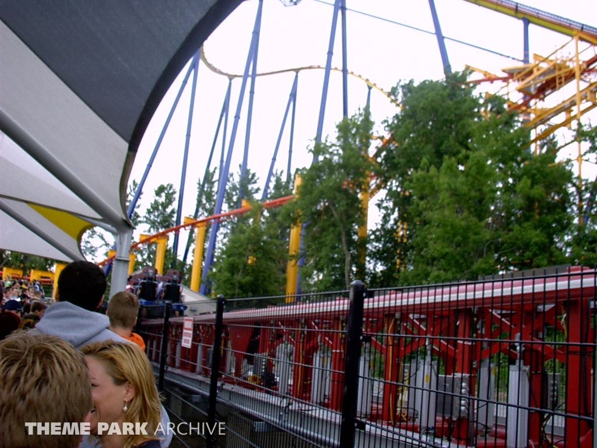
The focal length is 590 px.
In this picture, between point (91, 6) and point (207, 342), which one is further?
point (207, 342)

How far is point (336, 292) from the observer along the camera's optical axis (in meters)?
2.71

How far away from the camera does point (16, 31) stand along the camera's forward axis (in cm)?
344

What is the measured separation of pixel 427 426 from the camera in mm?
2041

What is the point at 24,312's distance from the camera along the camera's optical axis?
23.5ft

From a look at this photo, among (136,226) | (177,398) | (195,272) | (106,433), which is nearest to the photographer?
(106,433)

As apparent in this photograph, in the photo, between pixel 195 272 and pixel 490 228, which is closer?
pixel 490 228

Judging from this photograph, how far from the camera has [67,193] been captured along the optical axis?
5805 millimetres

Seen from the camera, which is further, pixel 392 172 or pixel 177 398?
pixel 392 172

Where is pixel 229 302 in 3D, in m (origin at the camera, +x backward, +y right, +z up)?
(-4.90, -0.57, -0.65)

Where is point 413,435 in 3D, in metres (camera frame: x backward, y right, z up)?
(-2.16, 0.42, -0.77)

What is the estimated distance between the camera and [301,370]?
2.94 metres

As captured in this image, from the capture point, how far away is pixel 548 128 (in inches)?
827

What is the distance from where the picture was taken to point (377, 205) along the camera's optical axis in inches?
1062

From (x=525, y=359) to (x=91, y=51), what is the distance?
3.53m

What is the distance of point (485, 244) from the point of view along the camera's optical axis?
16906 mm

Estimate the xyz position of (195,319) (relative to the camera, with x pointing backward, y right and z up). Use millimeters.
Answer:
(-5648, -991, -918)

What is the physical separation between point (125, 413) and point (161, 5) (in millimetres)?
2401

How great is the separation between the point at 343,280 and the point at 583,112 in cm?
1104

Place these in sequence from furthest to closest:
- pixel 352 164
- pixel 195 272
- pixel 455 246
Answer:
pixel 195 272, pixel 352 164, pixel 455 246

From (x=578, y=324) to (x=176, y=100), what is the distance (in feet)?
103

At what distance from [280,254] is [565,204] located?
13.2 meters

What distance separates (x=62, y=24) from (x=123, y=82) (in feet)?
1.76
